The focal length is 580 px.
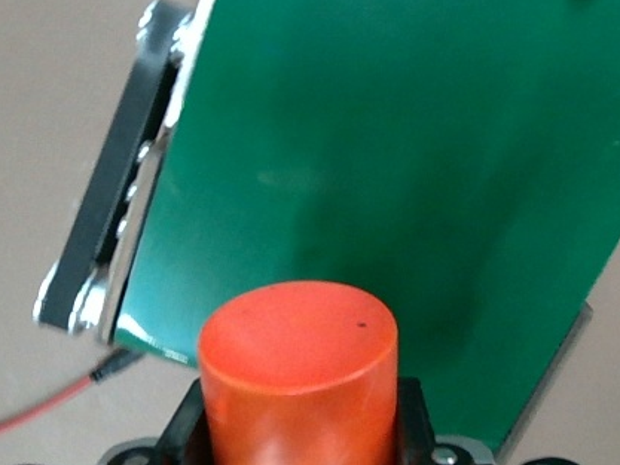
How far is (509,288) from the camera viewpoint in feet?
0.64

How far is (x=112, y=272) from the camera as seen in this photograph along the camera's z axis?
0.683ft

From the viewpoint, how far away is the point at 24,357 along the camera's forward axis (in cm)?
30.1

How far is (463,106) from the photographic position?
0.17 m

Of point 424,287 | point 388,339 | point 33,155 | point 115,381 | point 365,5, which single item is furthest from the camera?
point 115,381

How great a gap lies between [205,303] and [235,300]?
0.07 meters

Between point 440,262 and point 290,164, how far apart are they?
6.0 centimetres

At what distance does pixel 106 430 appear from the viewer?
31.4 centimetres

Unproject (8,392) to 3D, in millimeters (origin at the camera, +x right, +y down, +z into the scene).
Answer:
(-154, 82, 309)

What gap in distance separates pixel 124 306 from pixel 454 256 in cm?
11.6

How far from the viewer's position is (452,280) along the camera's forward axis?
19.6 cm

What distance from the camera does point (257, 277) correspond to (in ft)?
0.66

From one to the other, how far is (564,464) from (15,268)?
258 mm

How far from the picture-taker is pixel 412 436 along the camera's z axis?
0.13 metres

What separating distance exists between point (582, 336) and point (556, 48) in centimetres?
16.3

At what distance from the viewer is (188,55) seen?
17.9cm

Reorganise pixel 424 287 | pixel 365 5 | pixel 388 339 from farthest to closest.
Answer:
pixel 424 287
pixel 365 5
pixel 388 339

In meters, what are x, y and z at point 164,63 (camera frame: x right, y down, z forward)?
(-0.052, -0.060, 0.204)

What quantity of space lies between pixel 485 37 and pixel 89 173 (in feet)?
0.60

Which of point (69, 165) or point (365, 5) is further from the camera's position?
point (69, 165)

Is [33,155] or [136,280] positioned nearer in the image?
[136,280]

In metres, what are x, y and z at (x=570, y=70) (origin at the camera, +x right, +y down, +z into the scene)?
(0.078, -0.049, 0.166)
